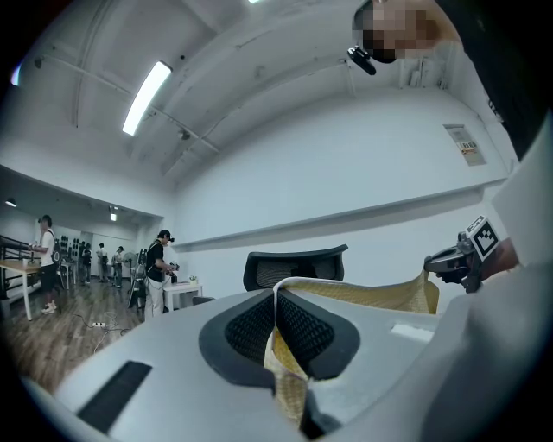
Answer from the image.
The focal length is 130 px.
Q: Check the photo: how much farther is the spot at pixel (267, 227) than the spot at pixel (330, 186) (m)? Digits only.
A: 0.25
Q: So how far away from us is the spot at pixel (282, 231) in this picture (m)? Digits only.
A: 1.37
Q: Work out how far the spot at pixel (266, 236) is from the spot at pixel (267, 227). (Unit: m) Digits only.
A: 0.14
Q: Could you work out the distance between the spot at pixel (245, 209) and the spot at pixel (279, 177) (m)? Digits only.
A: 0.55
